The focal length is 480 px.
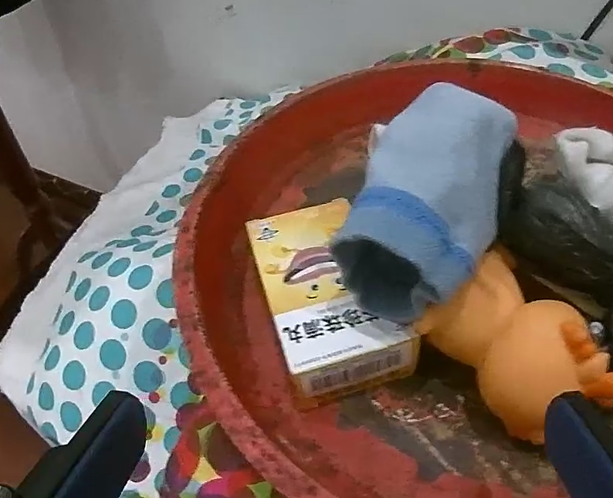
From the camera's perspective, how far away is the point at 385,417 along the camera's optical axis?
0.182 metres

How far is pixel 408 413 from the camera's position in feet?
0.597

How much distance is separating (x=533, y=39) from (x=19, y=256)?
3.469ft

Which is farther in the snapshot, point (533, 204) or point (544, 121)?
point (544, 121)

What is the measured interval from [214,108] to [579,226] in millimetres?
596

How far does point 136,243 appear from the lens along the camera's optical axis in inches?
17.35

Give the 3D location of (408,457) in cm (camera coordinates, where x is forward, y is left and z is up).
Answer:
(16.9, -3.8, -8.1)

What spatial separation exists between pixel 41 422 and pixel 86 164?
2.960ft

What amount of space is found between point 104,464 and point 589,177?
0.625 ft

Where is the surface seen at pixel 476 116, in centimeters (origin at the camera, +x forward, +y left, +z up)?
(17.2, -6.6, 5.2)

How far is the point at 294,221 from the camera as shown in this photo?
22.2cm

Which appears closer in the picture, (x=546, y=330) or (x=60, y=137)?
(x=546, y=330)

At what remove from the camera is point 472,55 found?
368 mm

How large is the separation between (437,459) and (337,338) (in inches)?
2.44

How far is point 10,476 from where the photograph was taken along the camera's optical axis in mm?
771

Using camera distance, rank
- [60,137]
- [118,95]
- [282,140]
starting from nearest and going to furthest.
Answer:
1. [282,140]
2. [118,95]
3. [60,137]

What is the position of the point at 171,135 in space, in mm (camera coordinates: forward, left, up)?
(619, 186, 154)

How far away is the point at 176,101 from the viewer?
0.779 m

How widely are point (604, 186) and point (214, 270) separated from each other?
178 millimetres

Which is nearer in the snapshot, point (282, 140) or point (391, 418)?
point (391, 418)

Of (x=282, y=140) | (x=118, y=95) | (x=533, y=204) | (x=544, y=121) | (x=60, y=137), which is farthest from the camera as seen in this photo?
(x=60, y=137)

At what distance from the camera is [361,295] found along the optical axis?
177mm

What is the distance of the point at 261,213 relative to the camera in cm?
27.4
